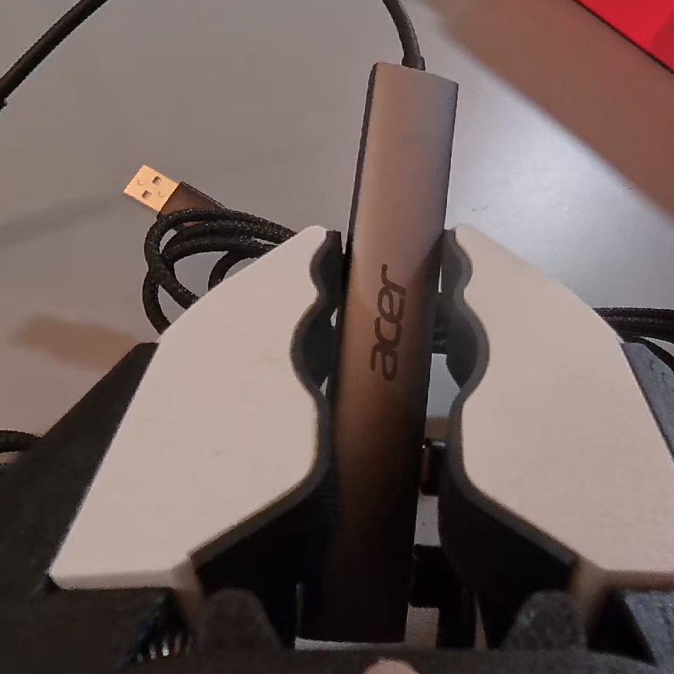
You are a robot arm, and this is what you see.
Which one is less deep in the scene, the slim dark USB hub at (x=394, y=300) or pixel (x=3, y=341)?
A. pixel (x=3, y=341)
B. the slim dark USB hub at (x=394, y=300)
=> B.
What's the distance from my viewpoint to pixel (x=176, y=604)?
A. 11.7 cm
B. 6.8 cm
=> B.
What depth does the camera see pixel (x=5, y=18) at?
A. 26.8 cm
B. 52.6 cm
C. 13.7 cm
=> A.
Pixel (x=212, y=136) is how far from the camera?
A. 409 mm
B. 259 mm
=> B.
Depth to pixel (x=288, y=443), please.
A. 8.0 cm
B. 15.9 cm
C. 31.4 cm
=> A.
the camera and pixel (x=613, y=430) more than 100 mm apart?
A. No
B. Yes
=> A.
